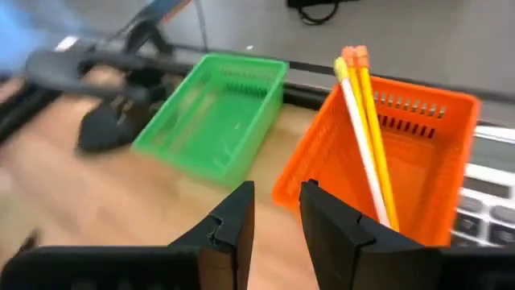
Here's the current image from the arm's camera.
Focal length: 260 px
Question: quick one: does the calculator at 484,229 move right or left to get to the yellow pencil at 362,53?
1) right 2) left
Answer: 2) left

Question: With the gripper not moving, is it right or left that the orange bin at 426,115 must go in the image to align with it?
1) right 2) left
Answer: 2) left

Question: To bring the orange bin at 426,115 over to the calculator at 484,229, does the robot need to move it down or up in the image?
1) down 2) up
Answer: 1) down

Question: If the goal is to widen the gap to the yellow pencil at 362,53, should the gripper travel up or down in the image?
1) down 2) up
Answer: 1) down

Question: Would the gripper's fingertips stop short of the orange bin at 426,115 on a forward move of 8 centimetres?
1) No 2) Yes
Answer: 2) Yes

